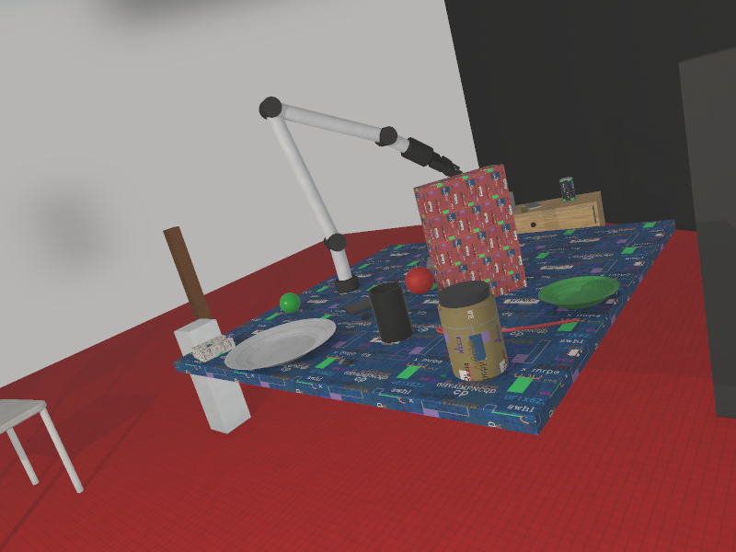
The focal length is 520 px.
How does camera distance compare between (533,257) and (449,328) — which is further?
(533,257)

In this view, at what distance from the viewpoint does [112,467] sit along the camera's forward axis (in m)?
2.525

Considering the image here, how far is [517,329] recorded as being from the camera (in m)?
0.955

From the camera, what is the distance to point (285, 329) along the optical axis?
127.6 cm

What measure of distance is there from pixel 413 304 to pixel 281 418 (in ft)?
5.047

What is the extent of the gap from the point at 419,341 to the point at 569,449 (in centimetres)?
106.4

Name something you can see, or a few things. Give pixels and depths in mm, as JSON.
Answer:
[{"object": "box", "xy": [472, 230], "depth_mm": 1110}, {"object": "plate", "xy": [280, 344], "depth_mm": 1217}, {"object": "jar", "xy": [472, 331], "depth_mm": 786}, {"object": "ball", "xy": [290, 303], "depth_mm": 1425}]

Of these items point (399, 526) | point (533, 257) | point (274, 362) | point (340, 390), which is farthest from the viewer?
point (399, 526)

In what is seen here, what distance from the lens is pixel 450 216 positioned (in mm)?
1093

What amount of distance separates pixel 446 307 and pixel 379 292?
313mm

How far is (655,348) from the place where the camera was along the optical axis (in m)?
2.265

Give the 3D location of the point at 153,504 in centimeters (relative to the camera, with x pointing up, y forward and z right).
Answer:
(-93.2, 213.0, -87.6)

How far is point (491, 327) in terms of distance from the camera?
0.793 metres

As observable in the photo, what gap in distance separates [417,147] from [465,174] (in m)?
0.448

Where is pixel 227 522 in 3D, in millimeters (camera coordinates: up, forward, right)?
(-893, 1896, -509)

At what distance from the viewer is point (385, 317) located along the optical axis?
41.15 inches

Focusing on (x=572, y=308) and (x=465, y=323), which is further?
(x=572, y=308)

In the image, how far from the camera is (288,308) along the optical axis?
1428 millimetres
